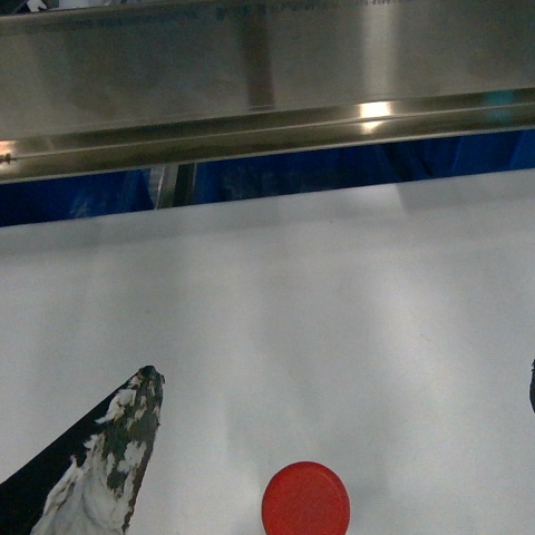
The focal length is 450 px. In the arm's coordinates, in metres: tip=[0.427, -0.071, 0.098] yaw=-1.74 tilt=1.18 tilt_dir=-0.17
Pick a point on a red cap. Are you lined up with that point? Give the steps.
Red cap: at (307, 501)
Spot straight below the gripper: (339, 490)
Offset right in the image ≈ -0.013 m
Offset up in the image ≈ -0.004 m
Image right, in the arm's axes = (cos(yaw), sin(yaw)) = (cos(-1.74), sin(-1.74)) = (-0.168, -0.986)
Image up, in the arm's axes = (-sin(yaw), cos(yaw)) = (0.986, -0.168)
Move = offset right * image right + offset up * image up = -0.013 * (-0.168, -0.986) + (-0.004) * (0.986, -0.168) = (-0.002, 0.013) m
Goal = tip + move = (0.427, -0.071) + (-0.002, 0.013) = (0.425, -0.058) m
Distance to move = sqrt((-0.002)^2 + 0.013^2) = 0.013 m
Lined up (within 0.02 m)? 0.013 < 0.02, so yes
